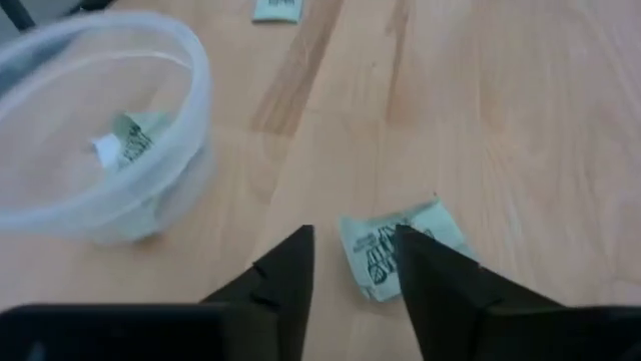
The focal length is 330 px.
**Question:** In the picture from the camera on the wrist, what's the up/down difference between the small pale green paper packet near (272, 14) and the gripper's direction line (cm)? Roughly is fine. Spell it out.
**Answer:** Nine centimetres up

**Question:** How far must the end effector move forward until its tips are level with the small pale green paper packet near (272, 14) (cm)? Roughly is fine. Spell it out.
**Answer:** Sixteen centimetres

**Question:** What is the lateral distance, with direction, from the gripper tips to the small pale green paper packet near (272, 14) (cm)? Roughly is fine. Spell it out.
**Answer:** Five centimetres to the left

